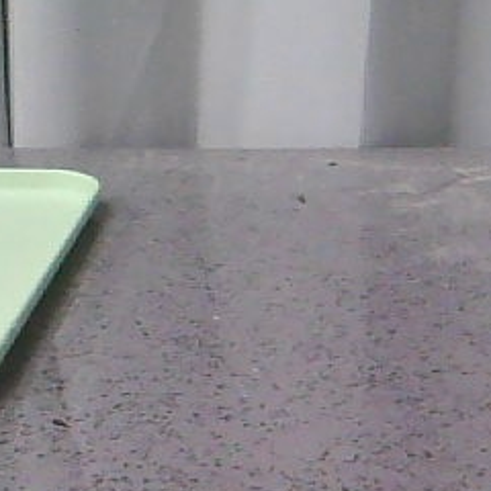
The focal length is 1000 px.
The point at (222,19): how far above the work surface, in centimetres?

7.8

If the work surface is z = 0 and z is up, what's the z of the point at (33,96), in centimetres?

3.2

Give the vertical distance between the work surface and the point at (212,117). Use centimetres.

1.7

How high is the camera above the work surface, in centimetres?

16.4

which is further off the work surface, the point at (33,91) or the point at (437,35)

point at (437,35)

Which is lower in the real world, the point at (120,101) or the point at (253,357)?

point at (253,357)

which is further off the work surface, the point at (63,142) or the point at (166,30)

point at (166,30)

